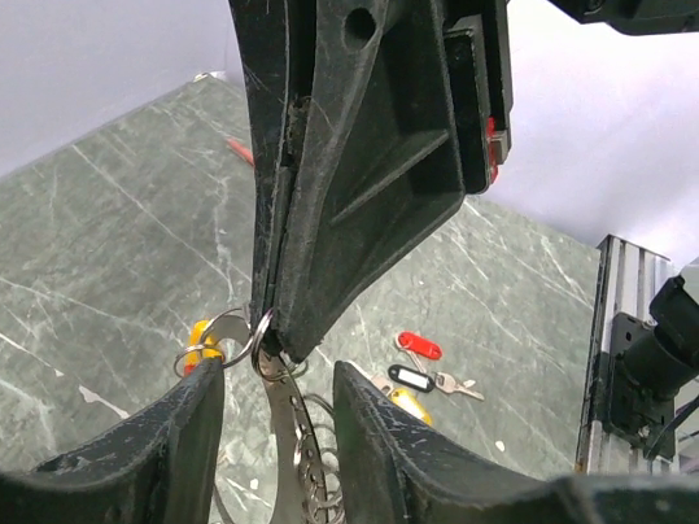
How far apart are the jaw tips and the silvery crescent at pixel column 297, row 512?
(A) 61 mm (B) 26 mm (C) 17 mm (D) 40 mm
D
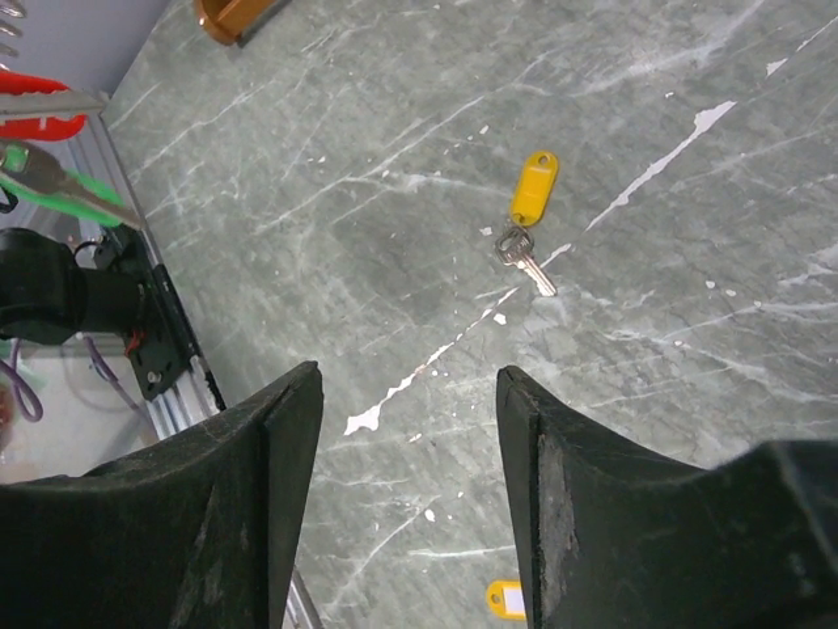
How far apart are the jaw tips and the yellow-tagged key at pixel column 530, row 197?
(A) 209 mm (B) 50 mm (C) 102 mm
A
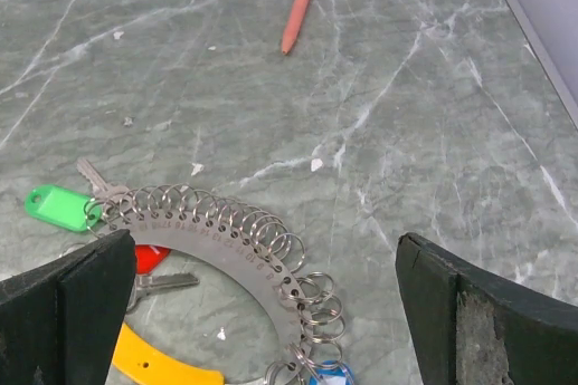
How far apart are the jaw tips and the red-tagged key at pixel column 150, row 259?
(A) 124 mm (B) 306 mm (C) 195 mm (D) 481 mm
A
